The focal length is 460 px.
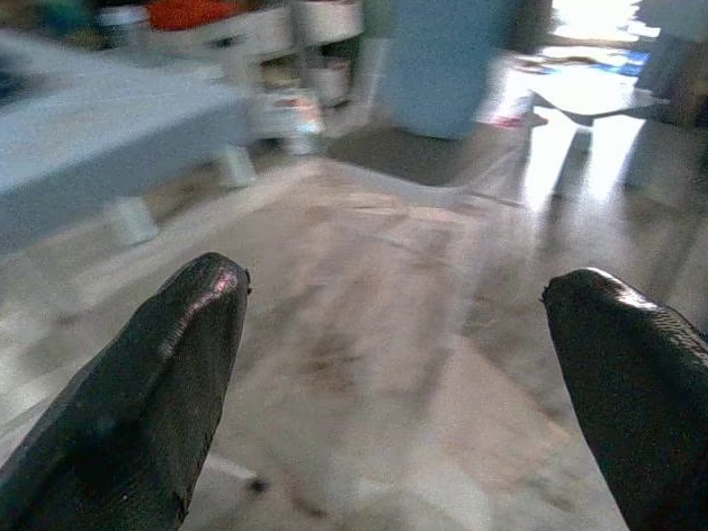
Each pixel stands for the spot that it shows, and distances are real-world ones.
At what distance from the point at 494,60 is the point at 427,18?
169 mm

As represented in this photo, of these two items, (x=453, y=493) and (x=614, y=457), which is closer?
(x=614, y=457)

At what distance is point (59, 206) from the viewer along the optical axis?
33.1 cm

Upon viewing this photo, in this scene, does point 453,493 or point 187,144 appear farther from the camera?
point 453,493

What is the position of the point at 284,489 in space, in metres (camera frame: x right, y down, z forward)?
(-0.132, 0.423, 0.862)

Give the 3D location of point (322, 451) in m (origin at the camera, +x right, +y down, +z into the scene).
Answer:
(-0.063, 0.368, 0.904)

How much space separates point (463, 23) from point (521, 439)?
822 millimetres

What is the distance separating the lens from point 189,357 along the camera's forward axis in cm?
6.9

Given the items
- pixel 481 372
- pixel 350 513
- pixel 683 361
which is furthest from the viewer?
pixel 481 372

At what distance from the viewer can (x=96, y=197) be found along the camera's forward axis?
1.140 ft

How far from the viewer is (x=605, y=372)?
8.1 cm

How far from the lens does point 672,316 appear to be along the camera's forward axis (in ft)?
0.241

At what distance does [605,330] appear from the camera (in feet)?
0.266

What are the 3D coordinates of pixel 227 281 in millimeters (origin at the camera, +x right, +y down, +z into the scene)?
(-26, 3, 93)

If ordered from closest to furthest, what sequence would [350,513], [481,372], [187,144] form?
[187,144], [350,513], [481,372]

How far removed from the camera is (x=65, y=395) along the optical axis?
0.063 m

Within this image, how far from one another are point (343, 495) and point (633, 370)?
87.5 centimetres

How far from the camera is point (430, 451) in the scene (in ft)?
2.888

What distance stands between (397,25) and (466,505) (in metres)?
0.967

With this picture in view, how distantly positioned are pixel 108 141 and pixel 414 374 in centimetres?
80.4

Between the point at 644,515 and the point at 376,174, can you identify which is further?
the point at 376,174

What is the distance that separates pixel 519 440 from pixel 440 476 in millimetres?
169

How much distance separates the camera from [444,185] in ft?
2.803
